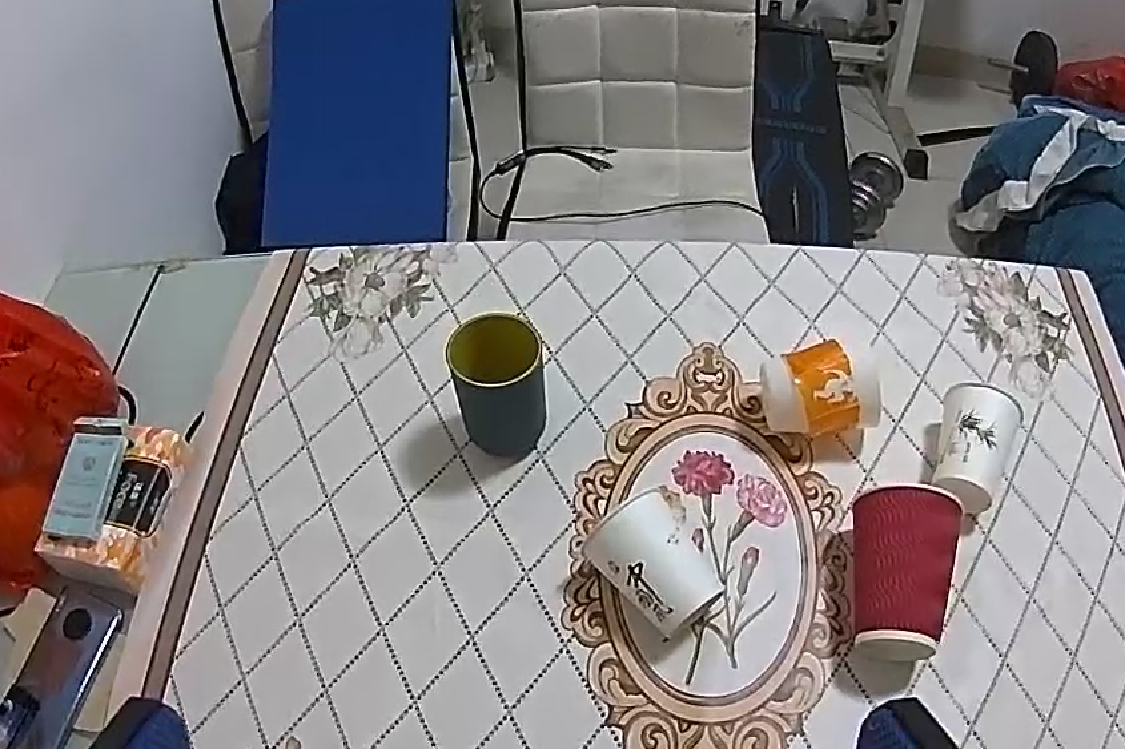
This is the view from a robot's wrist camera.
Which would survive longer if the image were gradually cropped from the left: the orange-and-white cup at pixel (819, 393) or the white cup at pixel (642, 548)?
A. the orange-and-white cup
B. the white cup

A

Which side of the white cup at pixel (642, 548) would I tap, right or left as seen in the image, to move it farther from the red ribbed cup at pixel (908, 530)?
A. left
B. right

B

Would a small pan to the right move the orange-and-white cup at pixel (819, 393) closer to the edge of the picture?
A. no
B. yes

A

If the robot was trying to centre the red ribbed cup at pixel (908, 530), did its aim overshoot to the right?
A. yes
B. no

B

